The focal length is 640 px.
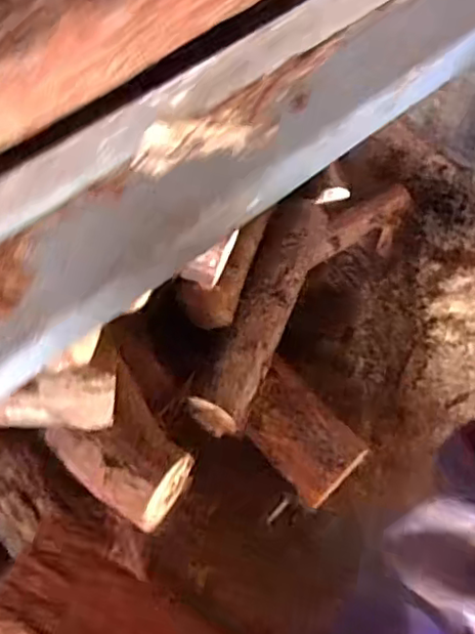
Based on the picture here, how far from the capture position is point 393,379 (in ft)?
4.450

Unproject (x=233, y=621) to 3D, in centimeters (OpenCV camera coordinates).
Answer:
(-0.7, 47.8, 120.9)

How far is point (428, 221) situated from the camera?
1467mm

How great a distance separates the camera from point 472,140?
142.2 cm

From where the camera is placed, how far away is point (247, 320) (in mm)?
1184

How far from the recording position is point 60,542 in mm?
342

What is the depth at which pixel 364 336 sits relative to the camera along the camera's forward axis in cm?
138.4

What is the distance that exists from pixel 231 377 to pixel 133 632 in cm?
78.6

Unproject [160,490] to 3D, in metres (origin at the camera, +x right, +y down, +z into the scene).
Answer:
(-0.098, 0.205, 0.886)

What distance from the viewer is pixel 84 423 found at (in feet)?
2.884

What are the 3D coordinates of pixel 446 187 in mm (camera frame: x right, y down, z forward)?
(517, -325, 1550)

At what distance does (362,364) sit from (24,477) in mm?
719

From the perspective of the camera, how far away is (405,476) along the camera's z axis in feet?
4.249

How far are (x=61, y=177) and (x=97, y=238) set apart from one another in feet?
0.207

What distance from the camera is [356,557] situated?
4.133ft

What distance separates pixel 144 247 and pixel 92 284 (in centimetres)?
4.6
